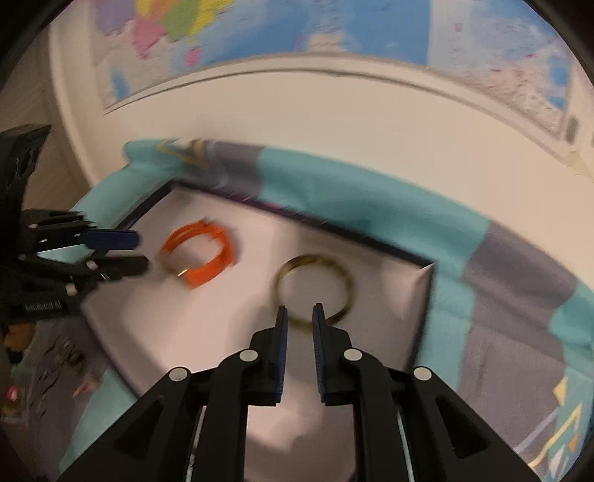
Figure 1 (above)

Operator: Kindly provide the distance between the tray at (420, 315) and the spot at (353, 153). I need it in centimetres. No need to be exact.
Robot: 16 cm
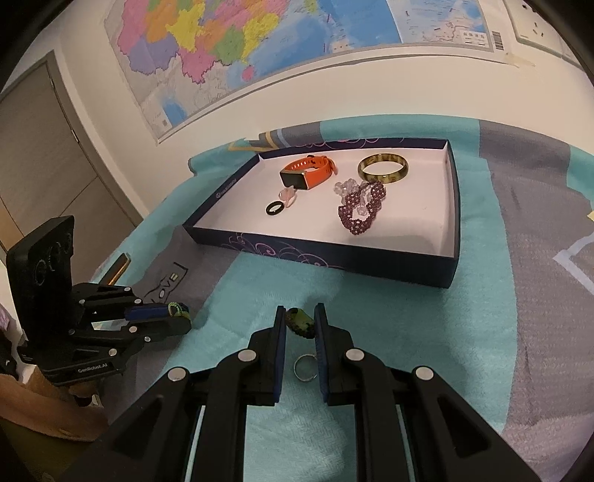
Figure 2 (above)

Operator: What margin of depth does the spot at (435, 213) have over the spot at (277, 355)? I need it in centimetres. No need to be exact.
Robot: 9 cm
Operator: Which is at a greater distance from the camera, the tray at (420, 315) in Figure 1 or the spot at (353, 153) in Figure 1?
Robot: the spot at (353, 153) in Figure 1
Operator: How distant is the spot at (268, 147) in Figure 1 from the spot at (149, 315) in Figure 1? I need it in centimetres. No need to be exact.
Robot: 22 cm
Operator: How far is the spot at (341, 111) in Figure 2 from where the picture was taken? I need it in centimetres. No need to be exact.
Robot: 31 cm
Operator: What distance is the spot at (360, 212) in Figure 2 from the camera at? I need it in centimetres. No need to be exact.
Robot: 21 cm
